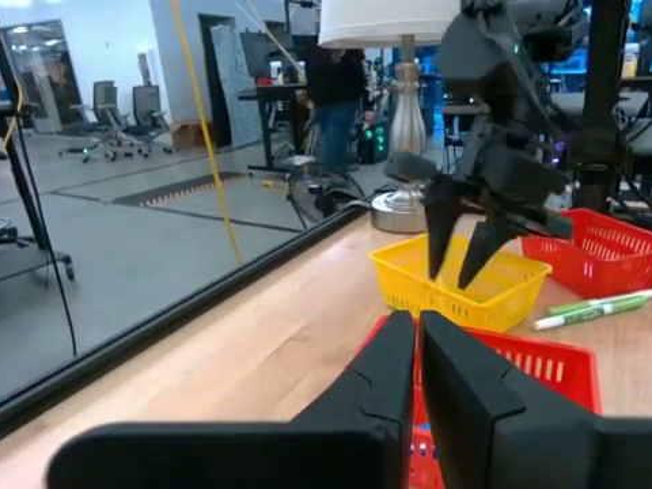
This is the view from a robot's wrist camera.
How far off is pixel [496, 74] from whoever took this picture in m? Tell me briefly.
From the lens, pixel [496, 74] is about 0.318 m away.

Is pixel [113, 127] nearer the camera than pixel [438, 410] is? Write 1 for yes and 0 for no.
0

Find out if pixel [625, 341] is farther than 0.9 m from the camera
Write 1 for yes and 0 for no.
0

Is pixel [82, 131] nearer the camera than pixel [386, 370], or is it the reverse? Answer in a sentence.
Of pixel [386, 370] and pixel [82, 131], the one nearer the lens is pixel [386, 370].

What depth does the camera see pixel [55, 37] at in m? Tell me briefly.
Pixel [55, 37] lies at roughly 5.182 m from the camera.

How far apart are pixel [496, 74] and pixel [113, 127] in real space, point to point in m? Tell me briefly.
The estimated distance from pixel [113, 127] to pixel [496, 74] is 5.994 m.

